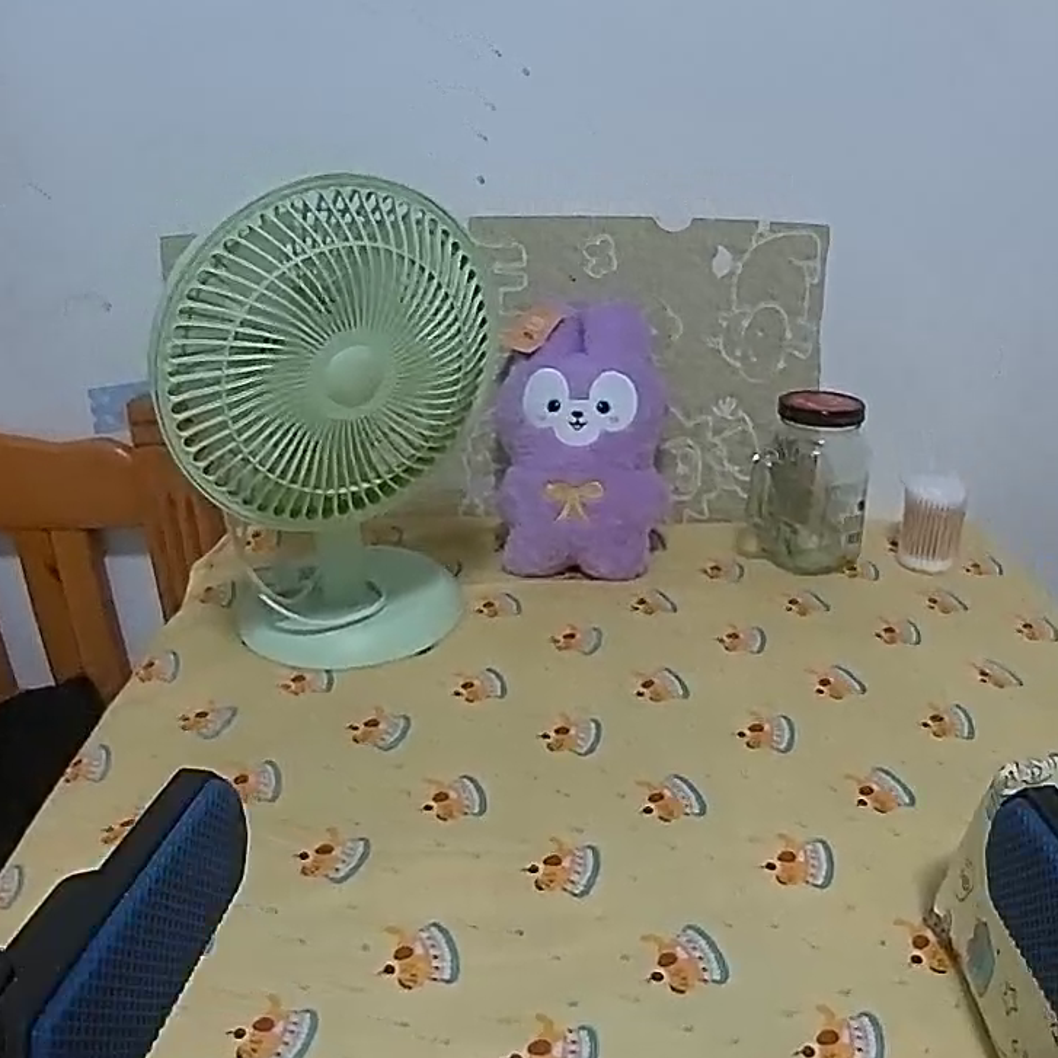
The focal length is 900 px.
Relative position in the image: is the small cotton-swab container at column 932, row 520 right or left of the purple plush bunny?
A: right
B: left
A
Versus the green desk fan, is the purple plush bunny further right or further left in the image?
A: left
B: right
B
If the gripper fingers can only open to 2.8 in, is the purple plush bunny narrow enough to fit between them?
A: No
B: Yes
A
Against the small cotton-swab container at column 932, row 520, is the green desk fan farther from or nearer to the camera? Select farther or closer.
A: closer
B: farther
A
